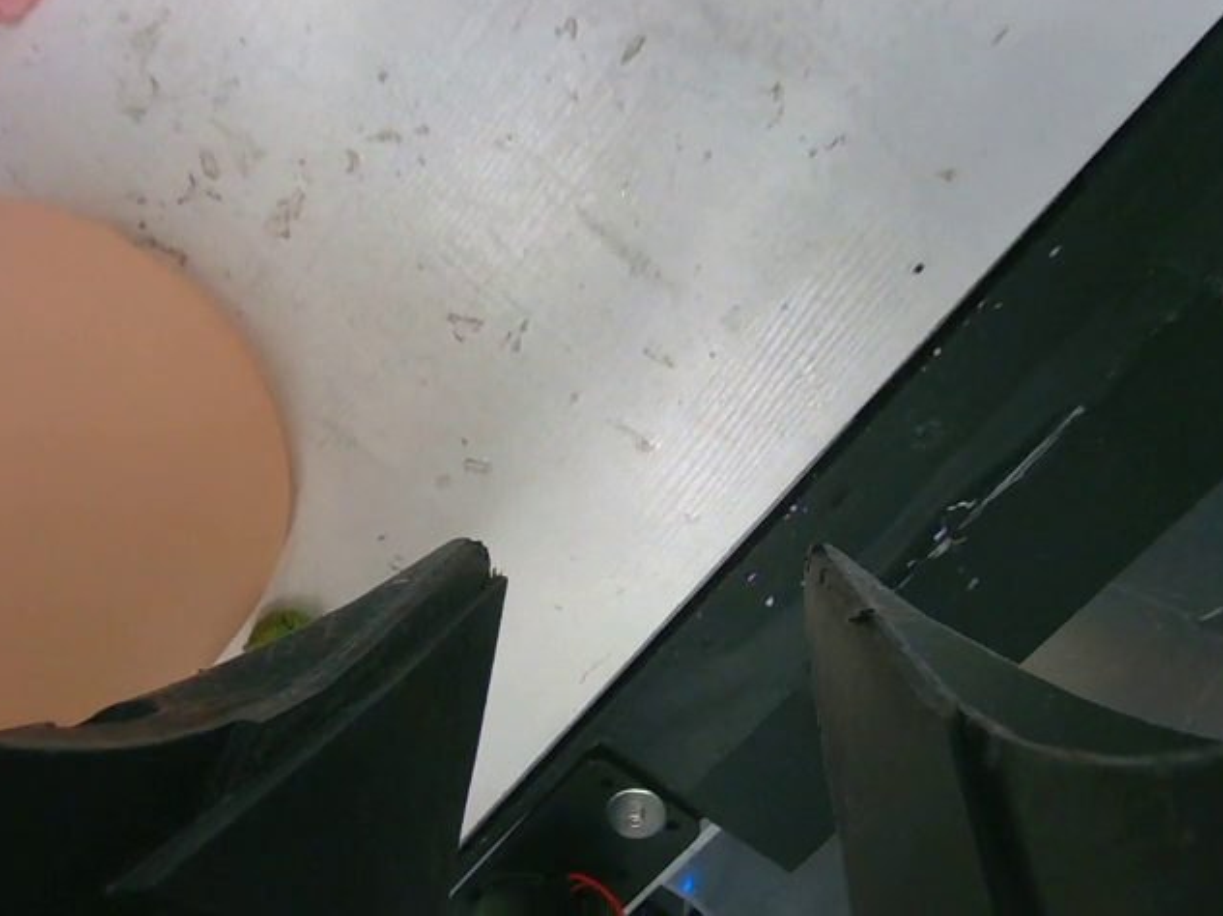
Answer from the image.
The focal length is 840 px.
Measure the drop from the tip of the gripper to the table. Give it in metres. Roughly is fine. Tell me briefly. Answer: The fingertips are 0.20 m off the table.
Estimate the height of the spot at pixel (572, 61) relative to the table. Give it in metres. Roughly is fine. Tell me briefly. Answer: Measured up from the table, the spot at pixel (572, 61) is at 0.00 m.
